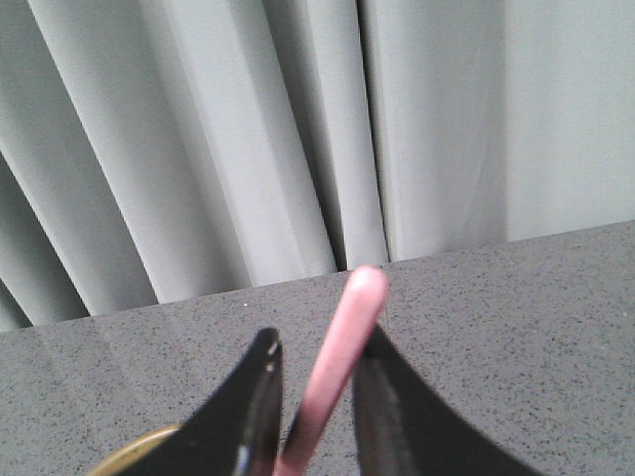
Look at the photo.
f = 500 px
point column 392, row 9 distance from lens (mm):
381
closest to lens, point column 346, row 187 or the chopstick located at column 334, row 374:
chopstick located at column 334, row 374
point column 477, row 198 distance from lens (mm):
487
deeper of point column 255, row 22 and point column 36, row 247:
point column 36, row 247
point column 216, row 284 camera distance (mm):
539
